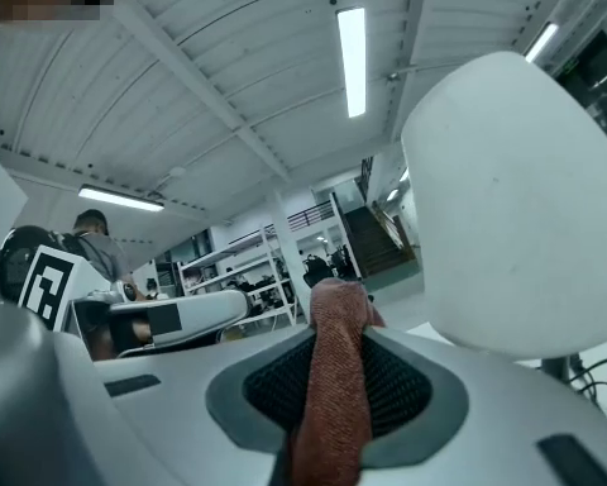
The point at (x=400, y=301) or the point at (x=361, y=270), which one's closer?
point at (x=400, y=301)
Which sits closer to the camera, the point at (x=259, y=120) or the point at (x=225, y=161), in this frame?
point at (x=259, y=120)
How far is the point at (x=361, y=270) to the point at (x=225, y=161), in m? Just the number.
4.18
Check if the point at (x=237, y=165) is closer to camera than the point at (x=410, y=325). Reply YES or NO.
NO
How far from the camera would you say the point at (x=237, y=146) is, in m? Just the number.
2.50
